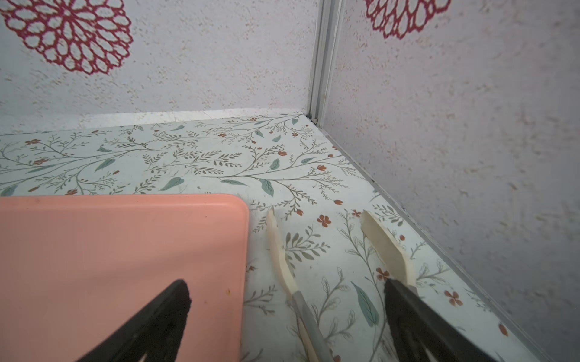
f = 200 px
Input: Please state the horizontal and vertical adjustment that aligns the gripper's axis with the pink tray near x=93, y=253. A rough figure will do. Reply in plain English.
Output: It's 0.18 m to the left and 0.06 m down in the gripper's frame.
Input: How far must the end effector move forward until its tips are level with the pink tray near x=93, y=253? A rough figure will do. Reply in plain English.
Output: That'd be 0.08 m.
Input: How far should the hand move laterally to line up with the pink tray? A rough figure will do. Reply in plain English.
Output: 0.18 m to the left, approximately.
